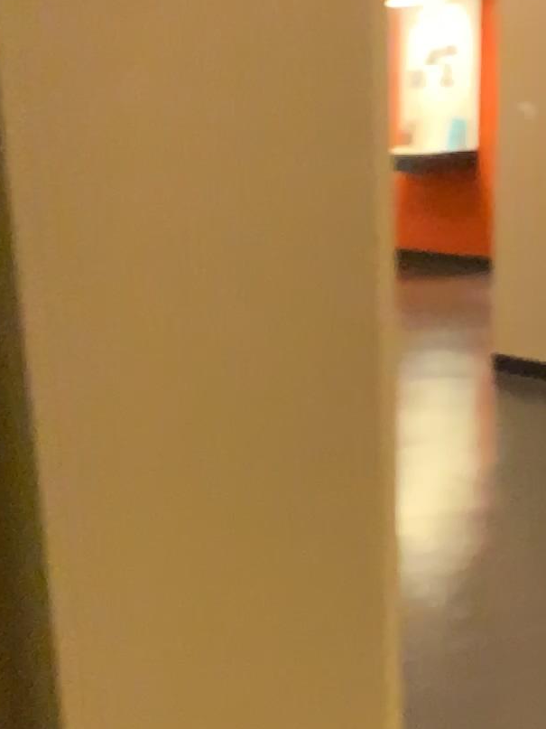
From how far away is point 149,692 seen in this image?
6.43ft

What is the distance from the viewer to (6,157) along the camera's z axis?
1.76 m

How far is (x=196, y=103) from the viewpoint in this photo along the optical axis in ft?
6.21

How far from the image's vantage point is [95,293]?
6.07 ft

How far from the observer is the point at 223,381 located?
1.97 m

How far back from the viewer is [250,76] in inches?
76.1

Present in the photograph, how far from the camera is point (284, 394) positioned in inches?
79.9

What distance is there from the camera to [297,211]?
79.0 inches

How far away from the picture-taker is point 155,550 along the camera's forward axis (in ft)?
6.37
